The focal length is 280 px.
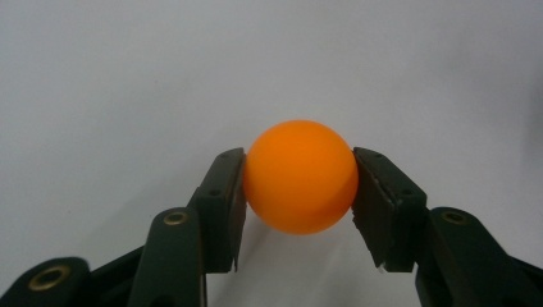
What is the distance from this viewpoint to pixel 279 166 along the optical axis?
72 mm

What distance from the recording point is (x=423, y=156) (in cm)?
17.6

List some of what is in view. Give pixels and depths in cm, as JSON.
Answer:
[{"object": "ball", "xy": [299, 177], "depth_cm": 7.0}]

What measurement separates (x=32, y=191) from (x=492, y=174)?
259mm

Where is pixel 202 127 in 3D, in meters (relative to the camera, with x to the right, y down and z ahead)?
(-0.040, -0.015, 0.162)

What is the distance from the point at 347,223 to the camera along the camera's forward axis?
0.144m

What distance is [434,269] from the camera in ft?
0.212

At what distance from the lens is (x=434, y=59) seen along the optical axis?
0.231 metres

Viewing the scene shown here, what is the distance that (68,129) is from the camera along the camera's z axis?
5.84 inches

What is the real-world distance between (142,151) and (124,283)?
0.097 meters

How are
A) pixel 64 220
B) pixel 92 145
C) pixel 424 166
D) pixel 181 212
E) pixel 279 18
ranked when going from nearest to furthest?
pixel 181 212 < pixel 64 220 < pixel 92 145 < pixel 424 166 < pixel 279 18

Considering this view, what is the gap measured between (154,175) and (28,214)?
0.055 metres

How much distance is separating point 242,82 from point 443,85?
0.515 feet

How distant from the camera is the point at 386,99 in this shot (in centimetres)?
19.8

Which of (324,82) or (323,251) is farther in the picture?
(324,82)

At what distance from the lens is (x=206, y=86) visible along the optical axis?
17.9 cm

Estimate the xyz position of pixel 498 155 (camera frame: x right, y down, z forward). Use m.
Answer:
(0.154, 0.001, 0.187)

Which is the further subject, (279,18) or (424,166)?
(279,18)
